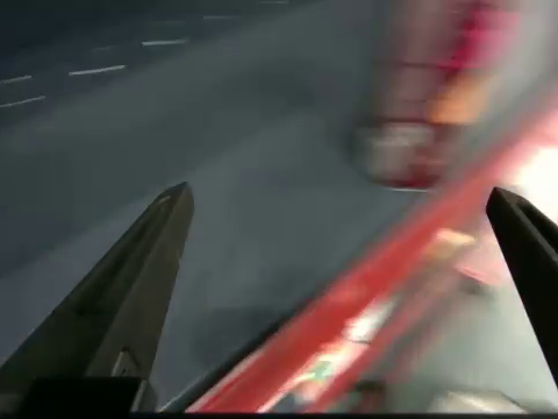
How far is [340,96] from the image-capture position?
0.363 meters

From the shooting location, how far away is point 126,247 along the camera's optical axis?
0.099 metres

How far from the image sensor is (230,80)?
384 millimetres

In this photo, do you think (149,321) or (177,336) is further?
(177,336)

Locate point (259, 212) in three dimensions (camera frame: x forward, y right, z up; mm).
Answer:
(286, -14, -2)

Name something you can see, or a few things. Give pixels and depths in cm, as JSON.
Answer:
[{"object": "can", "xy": [420, 105], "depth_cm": 23.2}]

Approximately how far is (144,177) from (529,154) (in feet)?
1.137

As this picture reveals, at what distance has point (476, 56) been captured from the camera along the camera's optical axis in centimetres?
20.5

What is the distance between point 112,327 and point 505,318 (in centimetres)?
128.1

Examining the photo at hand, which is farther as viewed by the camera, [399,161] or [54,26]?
[54,26]

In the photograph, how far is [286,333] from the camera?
0.753ft

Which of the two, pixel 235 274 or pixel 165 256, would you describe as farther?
pixel 235 274

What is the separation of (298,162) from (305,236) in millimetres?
73

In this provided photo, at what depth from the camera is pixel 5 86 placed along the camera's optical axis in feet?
1.107

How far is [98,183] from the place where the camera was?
312 mm

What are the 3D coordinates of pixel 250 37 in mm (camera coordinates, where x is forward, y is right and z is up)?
(428, -31, 189)

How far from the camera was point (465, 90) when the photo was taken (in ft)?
0.728

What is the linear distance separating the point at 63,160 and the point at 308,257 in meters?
0.222
